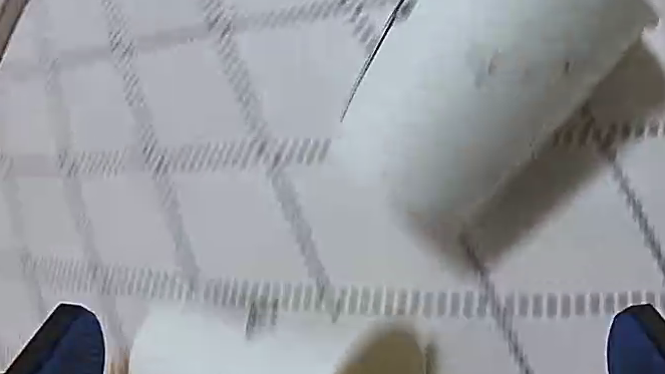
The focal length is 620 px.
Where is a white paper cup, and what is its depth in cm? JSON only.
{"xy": [518, 21], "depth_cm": 14.8}
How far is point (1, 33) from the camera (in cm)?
33.8
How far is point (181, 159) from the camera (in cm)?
26.3
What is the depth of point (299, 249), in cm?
23.3
